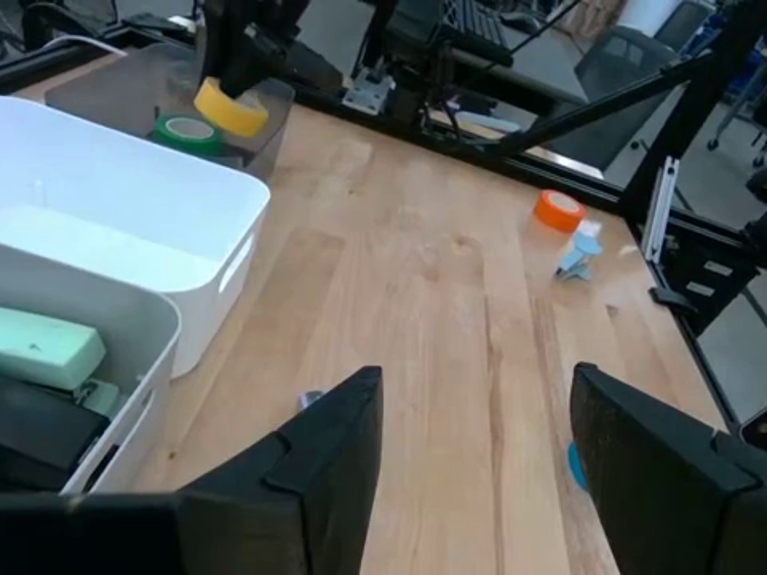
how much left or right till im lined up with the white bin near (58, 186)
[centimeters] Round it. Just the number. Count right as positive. -28
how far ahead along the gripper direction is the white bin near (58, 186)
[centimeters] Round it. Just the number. 27
